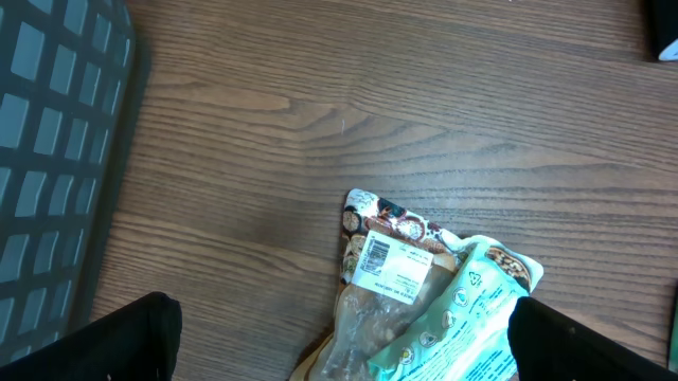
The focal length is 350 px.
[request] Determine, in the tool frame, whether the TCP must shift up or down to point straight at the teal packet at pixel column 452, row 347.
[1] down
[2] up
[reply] [1]
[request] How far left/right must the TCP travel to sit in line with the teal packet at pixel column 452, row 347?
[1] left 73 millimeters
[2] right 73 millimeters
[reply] [2]
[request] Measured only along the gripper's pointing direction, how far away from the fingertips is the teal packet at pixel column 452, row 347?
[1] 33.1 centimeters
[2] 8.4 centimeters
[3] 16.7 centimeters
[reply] [2]
